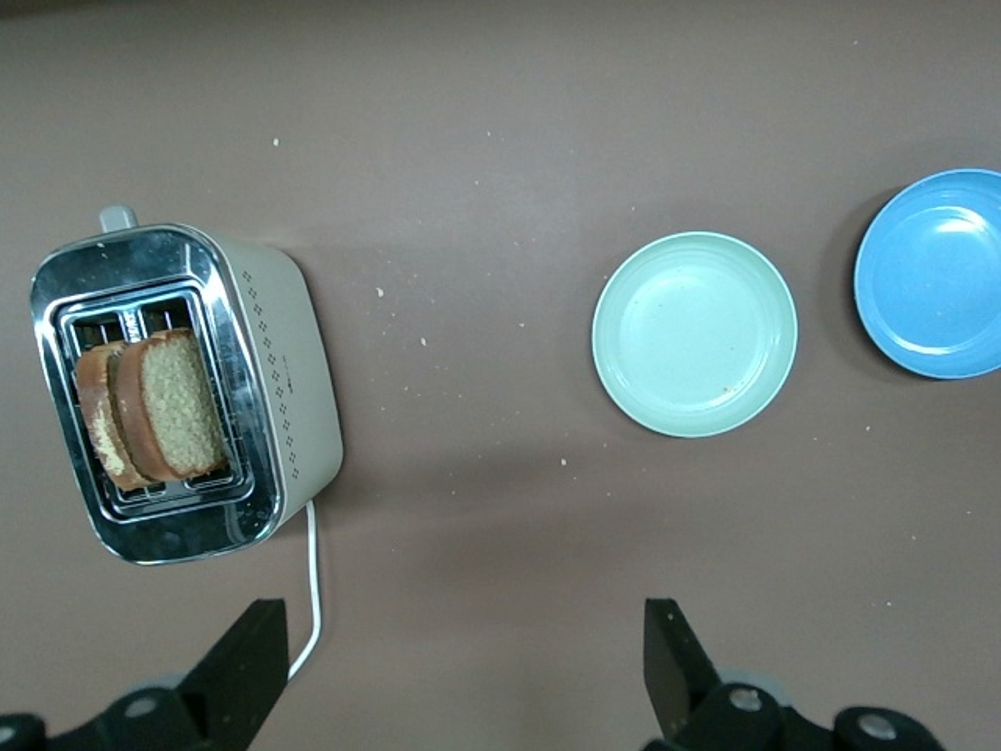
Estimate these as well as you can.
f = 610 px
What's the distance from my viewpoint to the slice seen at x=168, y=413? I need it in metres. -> 0.417 m from the camera.
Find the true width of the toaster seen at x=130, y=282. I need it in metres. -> The toaster seen at x=130, y=282: about 0.217 m.
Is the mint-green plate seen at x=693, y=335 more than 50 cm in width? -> No
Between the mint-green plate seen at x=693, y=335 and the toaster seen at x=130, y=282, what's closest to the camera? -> The toaster is closest.
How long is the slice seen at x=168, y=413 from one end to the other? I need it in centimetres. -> It comes to about 10.0 cm.
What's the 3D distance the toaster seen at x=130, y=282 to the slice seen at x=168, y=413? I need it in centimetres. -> roughly 10.1 cm
